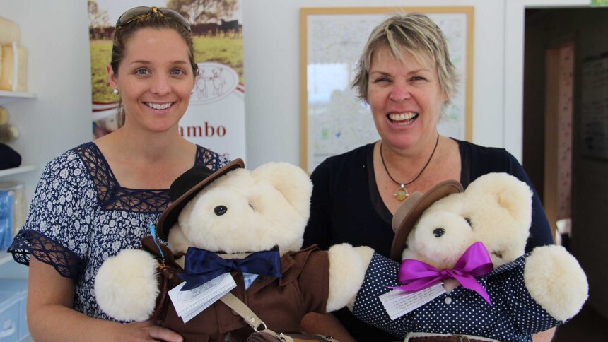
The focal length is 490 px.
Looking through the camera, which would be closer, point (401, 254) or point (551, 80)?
point (401, 254)

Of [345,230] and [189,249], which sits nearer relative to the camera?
[189,249]

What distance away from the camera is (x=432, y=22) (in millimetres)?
1284

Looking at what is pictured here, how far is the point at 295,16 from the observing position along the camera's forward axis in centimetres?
255

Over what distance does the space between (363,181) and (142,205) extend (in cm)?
59

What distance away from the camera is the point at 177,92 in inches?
47.3

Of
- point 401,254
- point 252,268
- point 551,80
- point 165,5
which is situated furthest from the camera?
point 551,80

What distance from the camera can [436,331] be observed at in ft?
3.12

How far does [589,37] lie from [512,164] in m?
3.54

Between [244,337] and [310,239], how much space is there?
47 cm

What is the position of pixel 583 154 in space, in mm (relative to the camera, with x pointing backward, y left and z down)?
(-4262, -2453, -146)

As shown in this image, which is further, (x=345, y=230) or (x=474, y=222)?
(x=345, y=230)

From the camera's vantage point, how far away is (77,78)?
256cm

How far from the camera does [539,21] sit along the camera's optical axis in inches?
202

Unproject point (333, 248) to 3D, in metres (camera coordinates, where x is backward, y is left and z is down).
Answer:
(-1.00, -0.06, 0.16)

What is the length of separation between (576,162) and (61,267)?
4.50 meters

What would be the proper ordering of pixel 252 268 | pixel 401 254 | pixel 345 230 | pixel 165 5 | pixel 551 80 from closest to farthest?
1. pixel 252 268
2. pixel 401 254
3. pixel 345 230
4. pixel 165 5
5. pixel 551 80

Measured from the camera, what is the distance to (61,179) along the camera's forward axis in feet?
3.67

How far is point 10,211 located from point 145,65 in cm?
169

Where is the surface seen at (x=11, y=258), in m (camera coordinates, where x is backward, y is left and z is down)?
(-2.31, 1.39, 0.42)

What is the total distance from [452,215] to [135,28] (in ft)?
2.83

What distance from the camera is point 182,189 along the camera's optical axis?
0.97 metres

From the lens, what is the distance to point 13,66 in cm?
241
